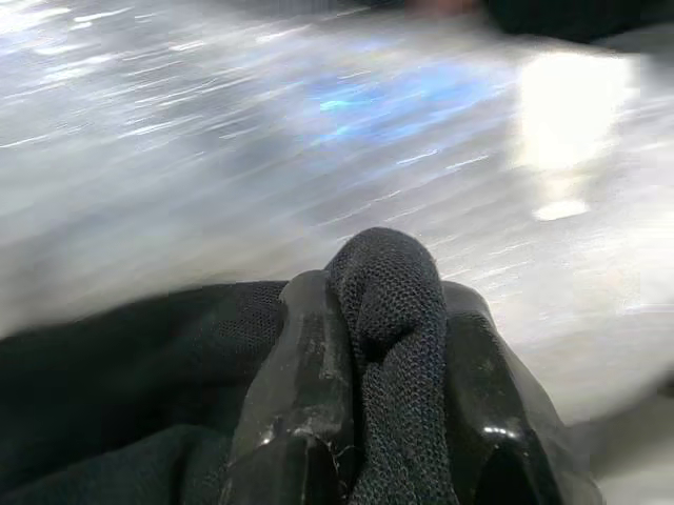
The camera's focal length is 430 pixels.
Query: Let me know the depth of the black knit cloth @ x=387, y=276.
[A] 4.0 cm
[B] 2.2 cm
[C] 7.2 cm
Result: C
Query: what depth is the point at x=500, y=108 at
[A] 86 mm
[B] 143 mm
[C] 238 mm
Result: B
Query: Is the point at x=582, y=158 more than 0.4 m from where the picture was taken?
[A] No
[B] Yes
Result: A
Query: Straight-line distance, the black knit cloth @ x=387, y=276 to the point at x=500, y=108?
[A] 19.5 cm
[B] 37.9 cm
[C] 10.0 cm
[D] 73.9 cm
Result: C
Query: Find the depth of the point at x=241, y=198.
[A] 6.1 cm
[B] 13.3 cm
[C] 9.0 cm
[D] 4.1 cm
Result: B
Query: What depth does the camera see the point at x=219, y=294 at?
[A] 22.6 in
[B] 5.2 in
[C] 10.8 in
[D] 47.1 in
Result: B
